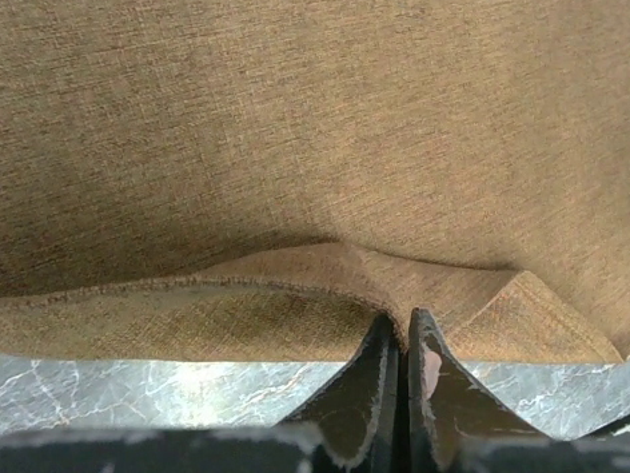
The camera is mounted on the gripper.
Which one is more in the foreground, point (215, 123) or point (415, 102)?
point (215, 123)

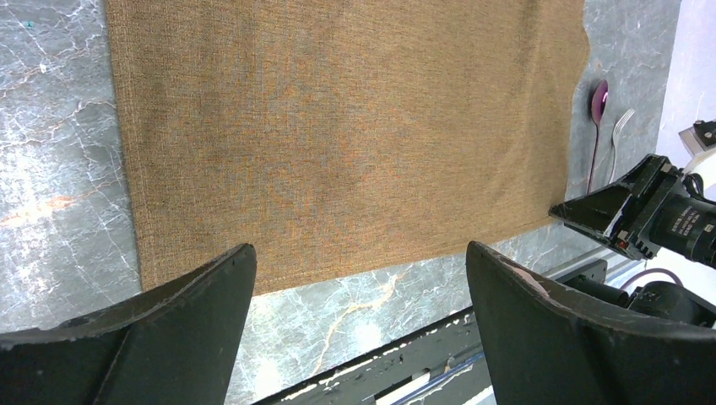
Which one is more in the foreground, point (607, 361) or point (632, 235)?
point (607, 361)

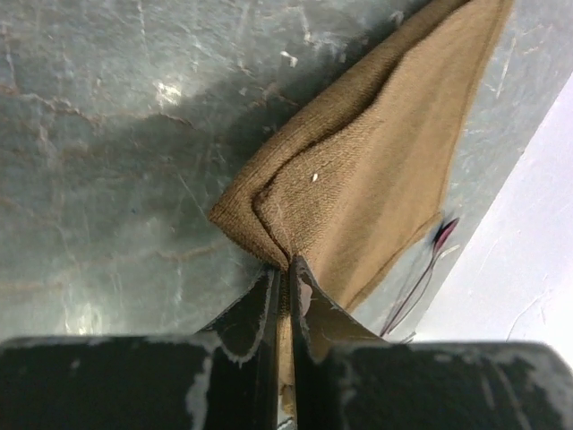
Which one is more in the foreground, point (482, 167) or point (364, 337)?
point (364, 337)

